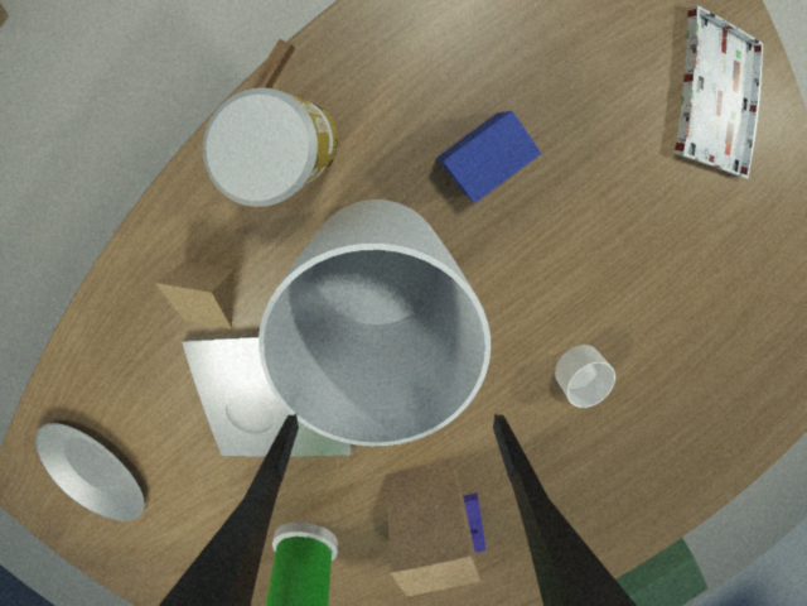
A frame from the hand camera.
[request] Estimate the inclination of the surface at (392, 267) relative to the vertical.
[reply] 90 degrees
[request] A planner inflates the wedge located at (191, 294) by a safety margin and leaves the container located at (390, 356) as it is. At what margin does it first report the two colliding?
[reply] 2.7 inches
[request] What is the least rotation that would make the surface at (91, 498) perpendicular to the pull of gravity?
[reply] 30 degrees
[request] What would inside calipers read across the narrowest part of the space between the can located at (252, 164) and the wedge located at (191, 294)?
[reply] 3.7 inches
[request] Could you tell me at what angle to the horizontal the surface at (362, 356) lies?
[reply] 88 degrees
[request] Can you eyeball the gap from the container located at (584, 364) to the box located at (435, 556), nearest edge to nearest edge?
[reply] 5.8 inches
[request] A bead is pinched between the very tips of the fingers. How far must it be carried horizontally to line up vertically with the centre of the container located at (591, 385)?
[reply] 9.2 inches
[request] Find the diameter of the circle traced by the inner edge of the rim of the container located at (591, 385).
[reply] 2.1 inches
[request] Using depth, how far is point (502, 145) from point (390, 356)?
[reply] 7.2 inches
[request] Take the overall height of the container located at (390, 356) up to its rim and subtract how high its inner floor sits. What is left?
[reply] 6.0 inches
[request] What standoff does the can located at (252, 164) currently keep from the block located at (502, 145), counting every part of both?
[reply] 3.1 inches
